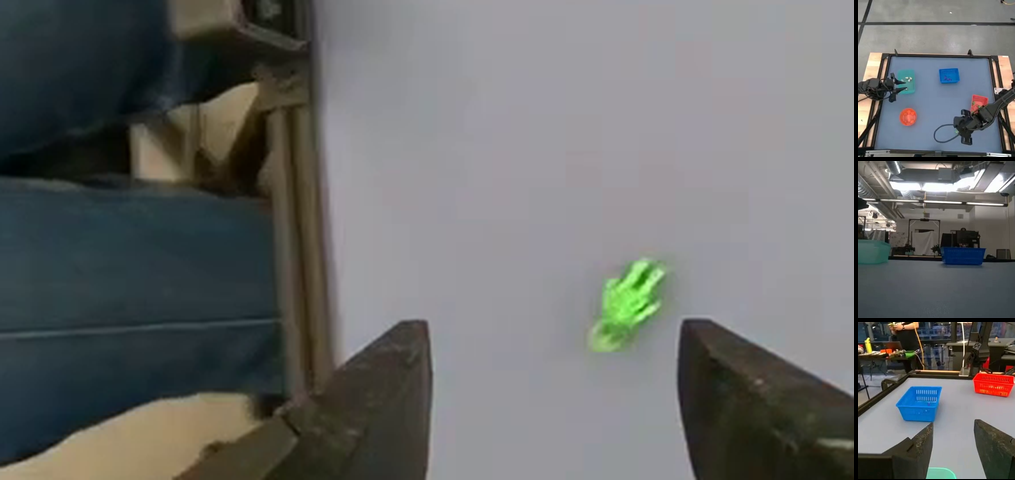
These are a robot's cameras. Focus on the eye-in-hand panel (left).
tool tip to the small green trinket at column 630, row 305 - 157 millimetres
